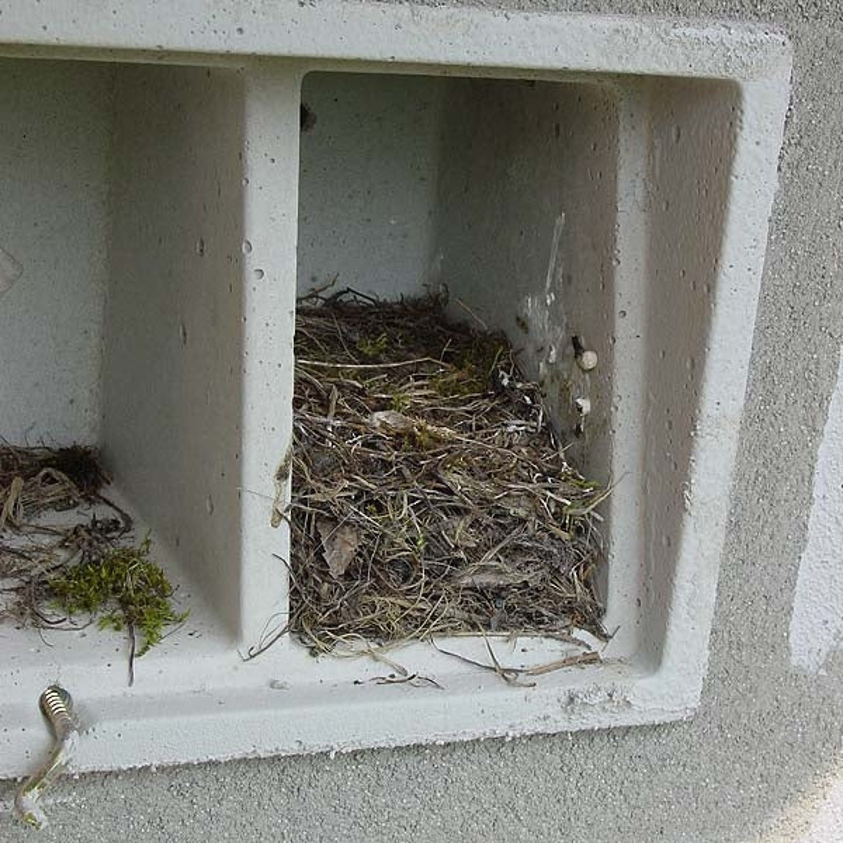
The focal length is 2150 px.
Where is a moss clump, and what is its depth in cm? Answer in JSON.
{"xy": [121, 593], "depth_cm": 113.1}
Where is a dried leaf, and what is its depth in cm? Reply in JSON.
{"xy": [337, 545], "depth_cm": 110.7}
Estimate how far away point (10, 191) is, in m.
1.286
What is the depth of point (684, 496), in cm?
109.8
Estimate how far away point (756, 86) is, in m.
1.028
